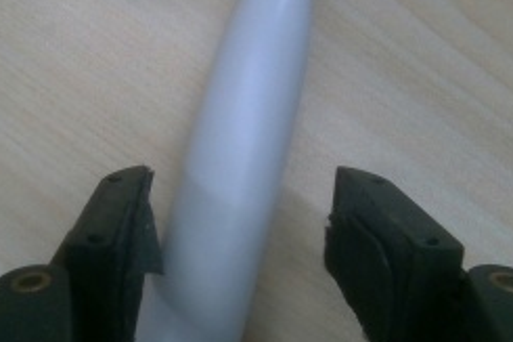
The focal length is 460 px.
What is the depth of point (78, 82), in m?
0.133
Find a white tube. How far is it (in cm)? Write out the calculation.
Pixel: (197, 301)
Endpoints: (187, 162), (279, 185)
Apparent span = sqrt((279 - 187)**2 + (185 - 162)**2) = 95 px
Real span ~ 2.4 cm
Depth = focal length * real span / apparent span = 460 * 2.4 / 95 = 11.6 cm
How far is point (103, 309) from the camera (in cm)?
7.0
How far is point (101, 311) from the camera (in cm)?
7.0
